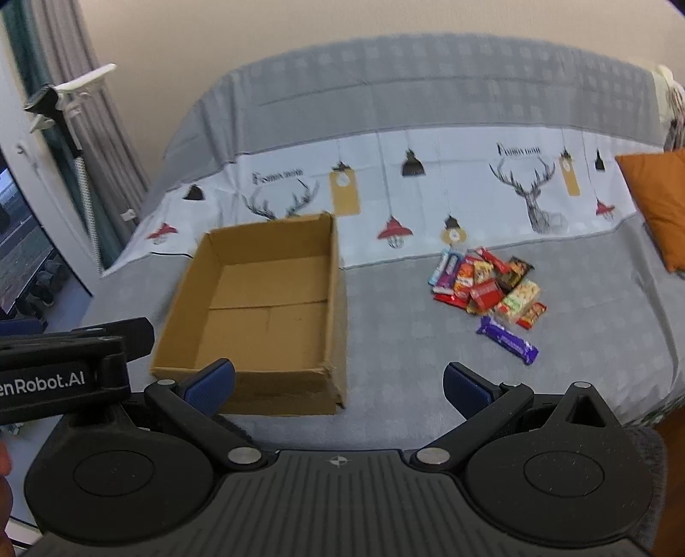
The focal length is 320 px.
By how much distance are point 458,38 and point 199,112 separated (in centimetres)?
72.2

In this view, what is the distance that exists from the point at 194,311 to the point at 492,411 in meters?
0.61

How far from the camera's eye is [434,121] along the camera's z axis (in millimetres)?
677

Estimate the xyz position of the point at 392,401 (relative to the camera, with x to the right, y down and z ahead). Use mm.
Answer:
(76, 171, 472)

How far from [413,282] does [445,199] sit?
0.731 feet

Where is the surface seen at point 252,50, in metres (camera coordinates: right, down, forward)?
(-0.271, -0.714, 0.729)

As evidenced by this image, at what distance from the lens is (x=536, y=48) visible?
1.785ft

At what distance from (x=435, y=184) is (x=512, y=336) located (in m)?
0.40

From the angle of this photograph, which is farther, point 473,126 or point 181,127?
point 181,127

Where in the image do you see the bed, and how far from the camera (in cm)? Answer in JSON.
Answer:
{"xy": [407, 394], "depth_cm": 47.4}

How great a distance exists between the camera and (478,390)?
3.83 inches

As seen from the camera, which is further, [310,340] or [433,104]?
[433,104]

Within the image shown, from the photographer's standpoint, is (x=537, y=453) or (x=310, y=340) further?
(x=310, y=340)

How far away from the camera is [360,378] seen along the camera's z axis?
51.2 cm

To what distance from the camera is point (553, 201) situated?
66.0 centimetres

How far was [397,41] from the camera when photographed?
611mm

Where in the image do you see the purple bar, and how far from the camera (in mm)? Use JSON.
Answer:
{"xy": [507, 341], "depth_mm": 485}

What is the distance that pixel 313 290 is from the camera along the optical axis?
621 mm

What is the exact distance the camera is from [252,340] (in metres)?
0.57
